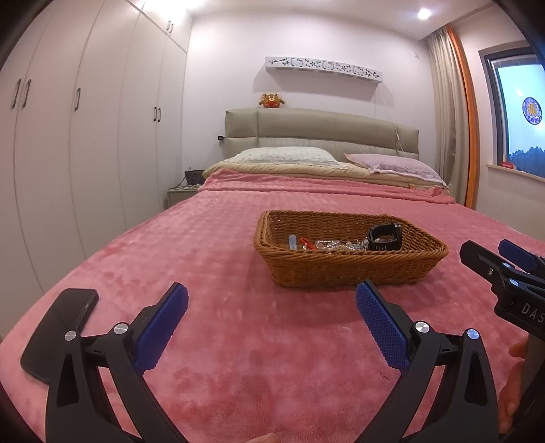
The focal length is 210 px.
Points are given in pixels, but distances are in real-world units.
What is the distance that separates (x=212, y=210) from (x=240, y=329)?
19.69 inches

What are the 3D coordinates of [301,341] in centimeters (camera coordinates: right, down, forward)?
(2.8, 11.1, 17.9)

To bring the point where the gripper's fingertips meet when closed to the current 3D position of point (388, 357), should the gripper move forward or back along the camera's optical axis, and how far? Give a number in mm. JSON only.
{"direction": "back", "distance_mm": 67}

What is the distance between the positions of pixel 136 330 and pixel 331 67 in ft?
7.285

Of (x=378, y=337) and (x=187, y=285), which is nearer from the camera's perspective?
(x=378, y=337)

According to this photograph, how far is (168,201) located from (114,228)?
0.700m

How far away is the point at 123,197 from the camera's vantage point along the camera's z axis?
3.640 feet

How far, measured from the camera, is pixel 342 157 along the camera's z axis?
1.621 metres

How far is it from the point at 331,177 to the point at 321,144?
2.039 feet

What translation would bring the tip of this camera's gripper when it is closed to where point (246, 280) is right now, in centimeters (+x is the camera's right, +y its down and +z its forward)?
(-3.5, 4.1, 14.9)

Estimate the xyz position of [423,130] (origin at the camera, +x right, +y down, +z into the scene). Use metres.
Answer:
(1.705, -1.072, 1.729)

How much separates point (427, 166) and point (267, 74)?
1.646 meters

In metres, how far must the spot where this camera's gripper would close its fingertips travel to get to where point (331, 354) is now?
0.104

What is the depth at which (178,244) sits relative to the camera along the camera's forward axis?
387 mm

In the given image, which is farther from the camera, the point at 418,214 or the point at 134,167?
the point at 134,167

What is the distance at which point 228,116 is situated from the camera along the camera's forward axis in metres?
1.638

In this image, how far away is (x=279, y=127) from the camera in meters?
1.649

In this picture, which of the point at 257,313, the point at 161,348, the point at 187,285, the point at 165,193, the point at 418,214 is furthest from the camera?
the point at 165,193

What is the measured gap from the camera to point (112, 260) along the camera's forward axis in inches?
11.83

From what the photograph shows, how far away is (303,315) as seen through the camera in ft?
0.710

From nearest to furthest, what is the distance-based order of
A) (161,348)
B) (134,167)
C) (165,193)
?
(161,348), (134,167), (165,193)

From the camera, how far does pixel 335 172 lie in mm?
1182

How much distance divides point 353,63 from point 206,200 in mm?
2069

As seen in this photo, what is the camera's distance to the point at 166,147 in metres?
1.588

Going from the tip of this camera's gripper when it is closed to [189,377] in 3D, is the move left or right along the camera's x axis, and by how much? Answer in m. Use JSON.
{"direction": "left", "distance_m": 0.069}

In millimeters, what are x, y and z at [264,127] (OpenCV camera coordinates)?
(-63, -836, 1653)

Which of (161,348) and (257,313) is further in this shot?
(257,313)
